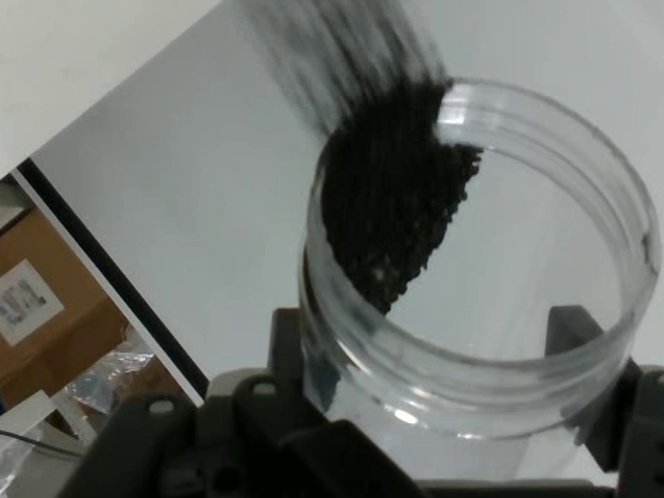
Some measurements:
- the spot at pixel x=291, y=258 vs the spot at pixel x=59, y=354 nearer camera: the spot at pixel x=291, y=258
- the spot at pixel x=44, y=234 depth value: 130.7 cm
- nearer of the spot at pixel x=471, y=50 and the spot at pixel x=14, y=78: the spot at pixel x=14, y=78
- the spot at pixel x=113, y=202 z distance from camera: 114.8 cm
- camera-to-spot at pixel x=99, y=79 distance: 72.7 cm
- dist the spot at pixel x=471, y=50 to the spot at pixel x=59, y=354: 78.2 cm
